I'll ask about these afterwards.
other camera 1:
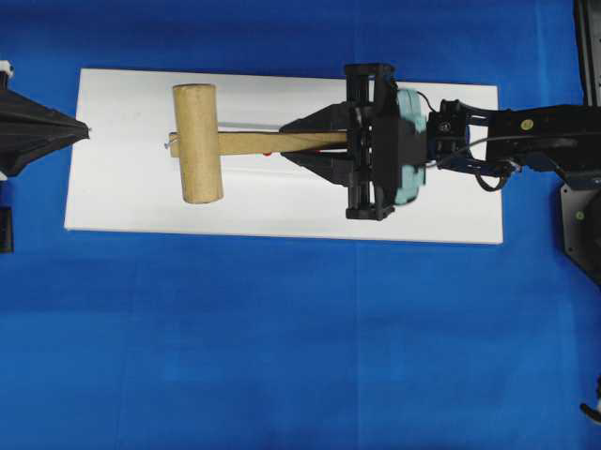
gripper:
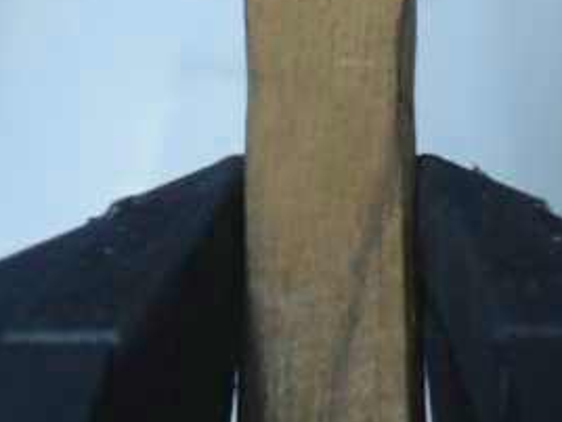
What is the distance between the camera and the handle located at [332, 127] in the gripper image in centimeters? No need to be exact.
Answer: 13
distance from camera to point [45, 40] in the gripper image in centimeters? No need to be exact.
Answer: 38
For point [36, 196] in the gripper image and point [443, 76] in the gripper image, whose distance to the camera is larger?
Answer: point [443, 76] in the gripper image
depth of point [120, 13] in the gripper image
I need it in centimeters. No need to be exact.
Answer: 39
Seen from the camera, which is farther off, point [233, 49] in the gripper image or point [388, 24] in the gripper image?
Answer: point [233, 49] in the gripper image
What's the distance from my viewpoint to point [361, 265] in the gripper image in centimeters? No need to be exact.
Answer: 12
